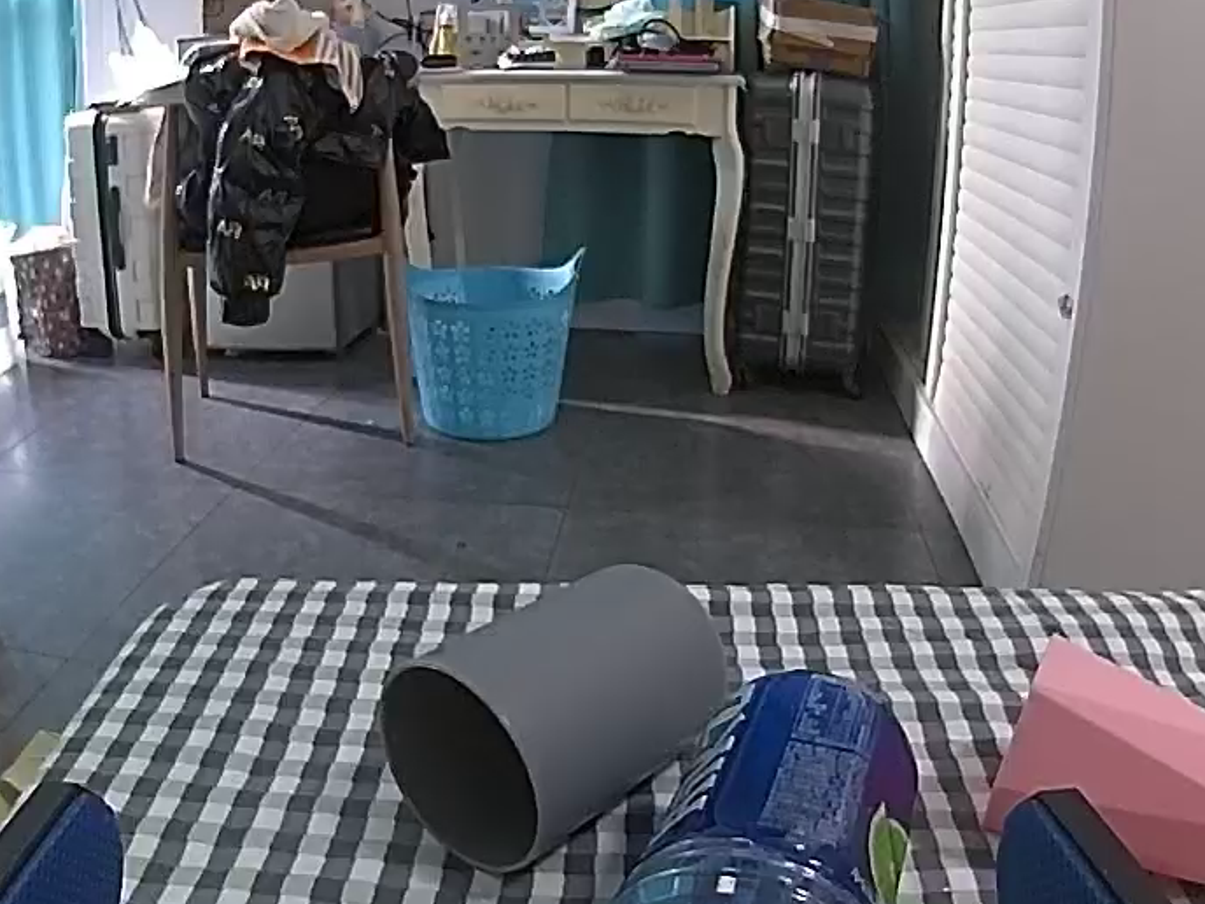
**Question:** If the picture were mirrored top-to-bottom, would the blue plastic bottle at x=762, y=892 then sit nearer the bottom edge than the grey cup at x=552, y=738?
**Answer:** no

**Question:** If the photo were cut vertically halfway between the blue plastic bottle at x=762, y=892 and the grey cup at x=552, y=738, would the grey cup at x=552, y=738 be on the right or left piece?
**Answer:** left

